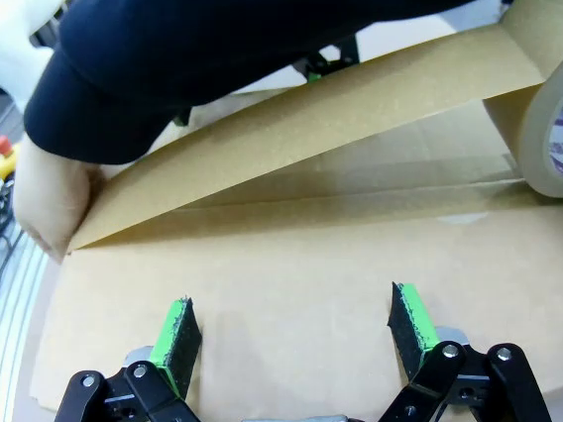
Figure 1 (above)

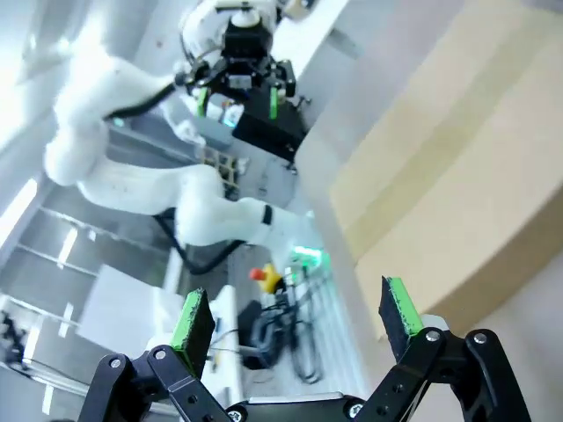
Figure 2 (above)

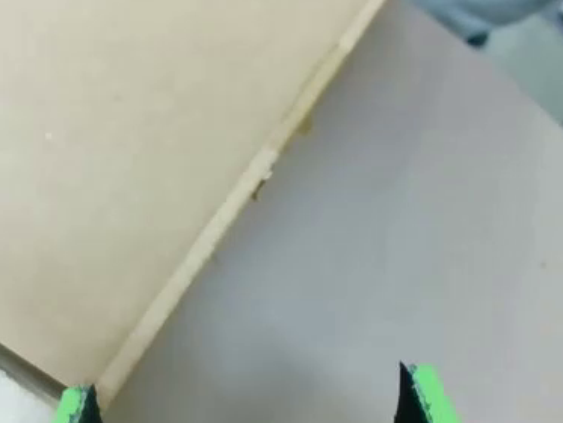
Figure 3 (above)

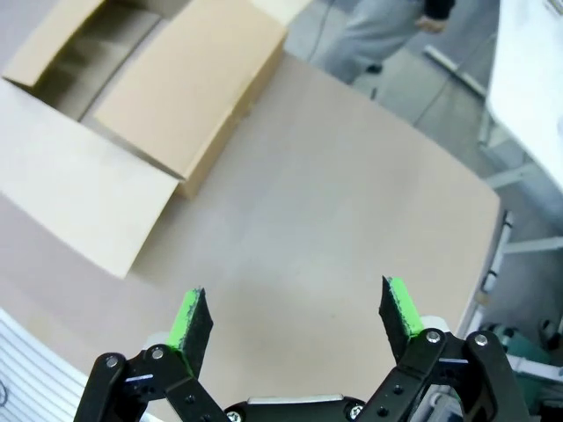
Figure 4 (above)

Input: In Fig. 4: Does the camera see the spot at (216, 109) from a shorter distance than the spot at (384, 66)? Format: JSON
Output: {"estimate": true}
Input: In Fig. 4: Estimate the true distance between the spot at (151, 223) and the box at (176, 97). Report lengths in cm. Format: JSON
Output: {"estimate_cm": 13.7}
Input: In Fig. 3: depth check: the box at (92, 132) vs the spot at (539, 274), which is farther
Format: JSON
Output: {"estimate": "spot at (539, 274)"}
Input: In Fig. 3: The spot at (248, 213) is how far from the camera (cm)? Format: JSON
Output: {"estimate_cm": 27.5}
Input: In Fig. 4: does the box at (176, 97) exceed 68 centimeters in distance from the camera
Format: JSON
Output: {"estimate": false}
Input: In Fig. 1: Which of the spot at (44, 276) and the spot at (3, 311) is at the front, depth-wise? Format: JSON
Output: {"estimate": "spot at (44, 276)"}
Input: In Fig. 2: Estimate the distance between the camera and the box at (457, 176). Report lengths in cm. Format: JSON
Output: {"estimate_cm": 24.8}
